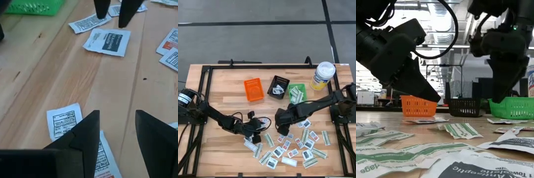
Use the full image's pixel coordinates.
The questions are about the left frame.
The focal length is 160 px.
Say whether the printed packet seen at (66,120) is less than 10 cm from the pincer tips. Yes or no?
yes

